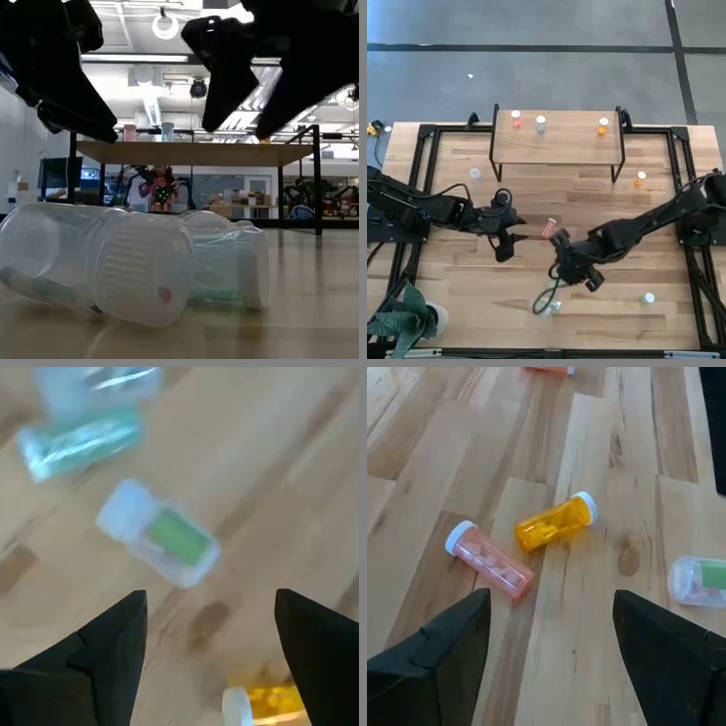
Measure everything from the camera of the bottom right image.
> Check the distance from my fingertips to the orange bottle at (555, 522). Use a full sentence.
The separation between the fingertips and the orange bottle at (555, 522) measures 14.8 centimeters.
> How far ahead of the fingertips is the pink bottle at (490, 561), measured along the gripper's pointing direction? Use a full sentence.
The remaining forward travel before the fingers are even with the pink bottle at (490, 561) is 11.5 centimeters.
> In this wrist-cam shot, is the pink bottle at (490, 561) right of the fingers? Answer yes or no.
No
